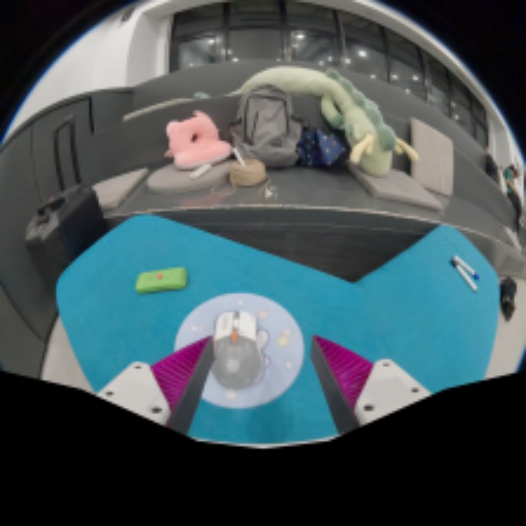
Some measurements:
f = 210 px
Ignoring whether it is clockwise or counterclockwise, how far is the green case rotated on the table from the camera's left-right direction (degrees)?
Around 10 deg.

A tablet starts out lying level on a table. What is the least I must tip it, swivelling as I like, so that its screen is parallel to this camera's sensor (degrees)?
Around 48 deg.

